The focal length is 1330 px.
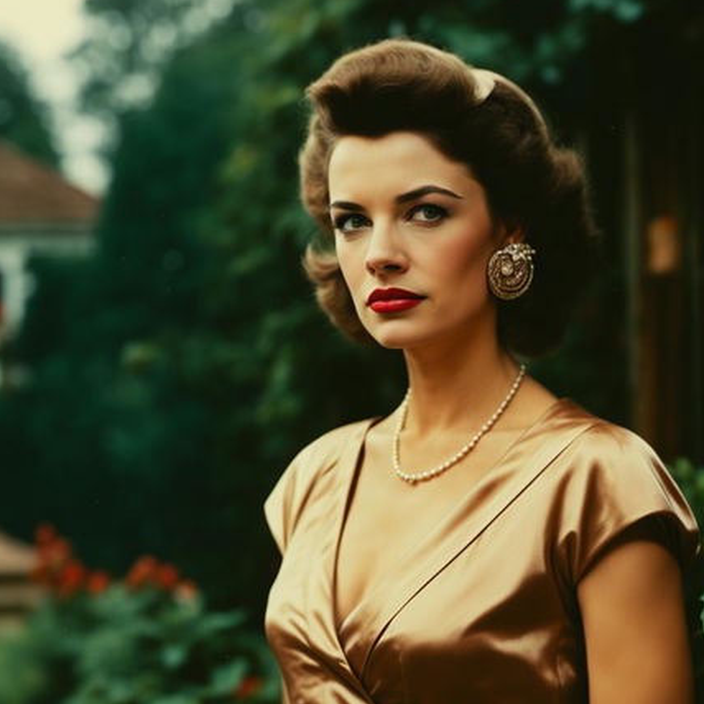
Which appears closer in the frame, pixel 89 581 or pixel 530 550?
pixel 530 550

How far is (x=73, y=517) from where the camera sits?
10.2 m

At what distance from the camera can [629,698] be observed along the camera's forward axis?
1.69 metres

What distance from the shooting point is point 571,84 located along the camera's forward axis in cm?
408

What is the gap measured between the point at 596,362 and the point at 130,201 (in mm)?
5693

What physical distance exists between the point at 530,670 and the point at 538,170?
74cm

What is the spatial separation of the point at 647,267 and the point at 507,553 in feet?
8.60

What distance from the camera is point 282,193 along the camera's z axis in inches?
201

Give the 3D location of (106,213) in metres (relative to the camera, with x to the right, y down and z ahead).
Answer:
(-1.76, -1.00, 9.65)

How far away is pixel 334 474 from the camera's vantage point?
216 cm

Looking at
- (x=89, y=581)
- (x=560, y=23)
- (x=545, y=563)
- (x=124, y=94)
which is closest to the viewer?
(x=545, y=563)

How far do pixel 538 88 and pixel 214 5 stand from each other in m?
20.7

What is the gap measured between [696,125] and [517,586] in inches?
101

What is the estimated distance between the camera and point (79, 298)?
1079 cm

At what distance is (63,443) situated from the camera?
34.9 feet

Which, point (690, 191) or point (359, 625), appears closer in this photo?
point (359, 625)

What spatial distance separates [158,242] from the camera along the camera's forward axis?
29.9ft

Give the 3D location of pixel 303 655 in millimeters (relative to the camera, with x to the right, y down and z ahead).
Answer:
(-72, 450, 1971)

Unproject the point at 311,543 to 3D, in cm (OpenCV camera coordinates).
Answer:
(-6, 30, 208)

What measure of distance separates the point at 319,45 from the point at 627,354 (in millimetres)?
1627

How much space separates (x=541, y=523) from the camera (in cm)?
180

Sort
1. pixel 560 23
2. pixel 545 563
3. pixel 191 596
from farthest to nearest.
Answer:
1. pixel 191 596
2. pixel 560 23
3. pixel 545 563

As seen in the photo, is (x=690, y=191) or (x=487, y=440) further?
(x=690, y=191)
